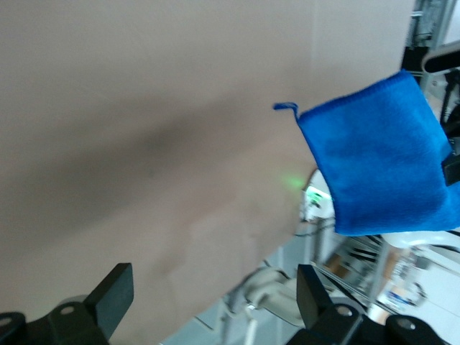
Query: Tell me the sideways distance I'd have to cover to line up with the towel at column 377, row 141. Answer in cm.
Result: right 15.4
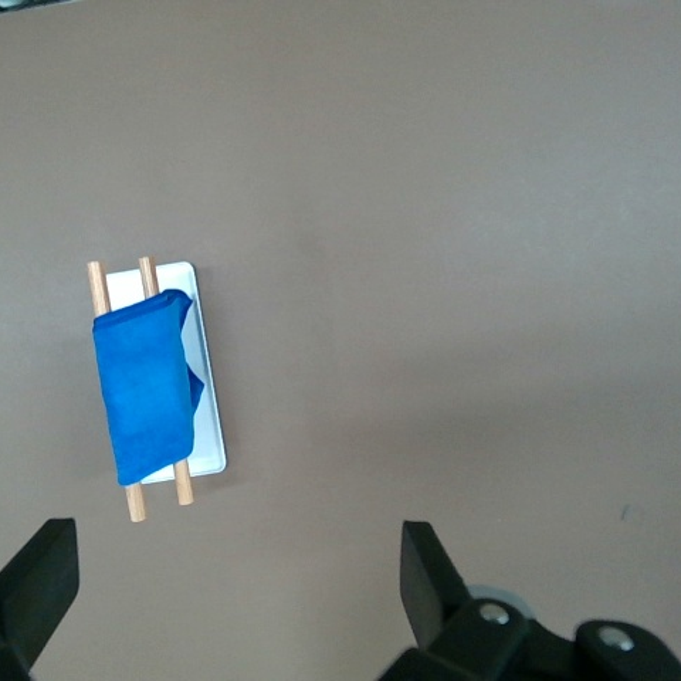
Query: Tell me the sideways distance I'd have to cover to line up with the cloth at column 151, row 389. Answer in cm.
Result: left 10.0
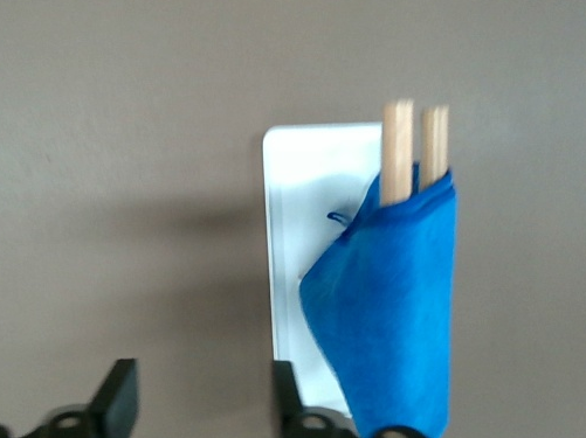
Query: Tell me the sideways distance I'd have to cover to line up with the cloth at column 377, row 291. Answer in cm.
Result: right 8.7
